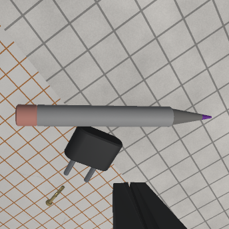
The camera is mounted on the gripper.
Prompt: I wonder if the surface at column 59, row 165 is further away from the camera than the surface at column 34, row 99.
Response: Yes

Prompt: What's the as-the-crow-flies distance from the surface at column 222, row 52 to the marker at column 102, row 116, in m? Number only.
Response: 0.100

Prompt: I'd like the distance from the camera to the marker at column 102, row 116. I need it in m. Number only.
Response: 0.176

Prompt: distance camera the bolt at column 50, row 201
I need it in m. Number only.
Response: 0.213

